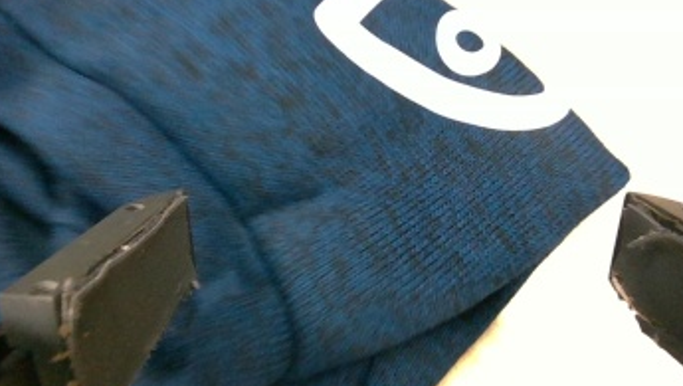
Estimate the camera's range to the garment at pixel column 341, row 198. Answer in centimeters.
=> Roughly 14.0 centimeters from the viewpoint.
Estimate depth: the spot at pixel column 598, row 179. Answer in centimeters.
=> It's 14.3 centimeters away.
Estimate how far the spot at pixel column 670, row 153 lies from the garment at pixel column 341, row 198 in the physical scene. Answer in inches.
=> About 4.7 inches, straight-line.
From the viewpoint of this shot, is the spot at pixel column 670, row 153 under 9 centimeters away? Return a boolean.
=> False
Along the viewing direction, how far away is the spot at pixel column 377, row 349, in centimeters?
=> That's 11.3 centimeters.
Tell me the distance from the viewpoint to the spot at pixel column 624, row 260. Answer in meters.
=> Roughly 0.083 meters.
